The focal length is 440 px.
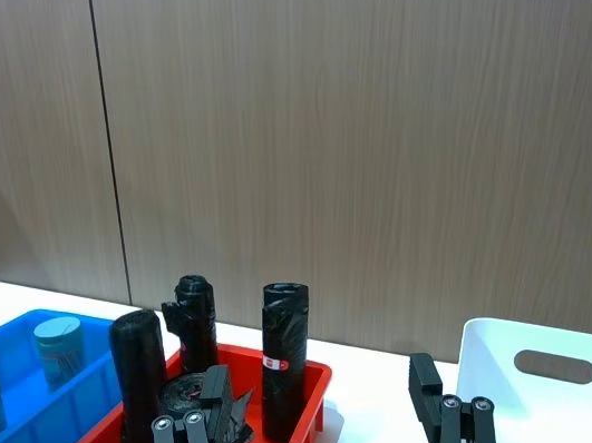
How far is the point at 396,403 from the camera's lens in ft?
1.674

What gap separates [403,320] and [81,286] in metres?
0.553

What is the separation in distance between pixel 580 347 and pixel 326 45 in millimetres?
441

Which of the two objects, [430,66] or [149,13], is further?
[149,13]

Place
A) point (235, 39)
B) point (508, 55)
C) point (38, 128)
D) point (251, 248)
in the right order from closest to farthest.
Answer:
point (508, 55)
point (235, 39)
point (251, 248)
point (38, 128)

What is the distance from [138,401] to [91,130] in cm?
46.0

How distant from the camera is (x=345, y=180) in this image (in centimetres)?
57.0

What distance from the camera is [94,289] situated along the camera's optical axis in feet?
2.519

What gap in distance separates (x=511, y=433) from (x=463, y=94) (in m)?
0.379

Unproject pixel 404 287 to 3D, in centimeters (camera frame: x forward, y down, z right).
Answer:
(58.2, 8.9, 14.5)

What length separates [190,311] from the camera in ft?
1.463

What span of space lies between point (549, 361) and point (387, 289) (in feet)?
0.725

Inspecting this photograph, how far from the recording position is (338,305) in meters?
0.622

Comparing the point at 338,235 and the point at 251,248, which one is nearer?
the point at 338,235

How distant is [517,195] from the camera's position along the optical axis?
503 mm

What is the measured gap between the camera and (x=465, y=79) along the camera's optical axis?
0.491 metres

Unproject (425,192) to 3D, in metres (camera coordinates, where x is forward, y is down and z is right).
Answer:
(0.539, -0.036, 0.160)

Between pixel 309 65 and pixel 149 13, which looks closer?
pixel 309 65

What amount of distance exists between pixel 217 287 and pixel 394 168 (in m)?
0.326

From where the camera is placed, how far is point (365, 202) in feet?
1.866

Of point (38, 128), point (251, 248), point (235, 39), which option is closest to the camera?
point (235, 39)

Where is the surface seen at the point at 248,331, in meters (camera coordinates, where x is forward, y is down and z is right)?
(0.674, 0.170, -0.073)

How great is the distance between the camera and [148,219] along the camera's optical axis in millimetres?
691
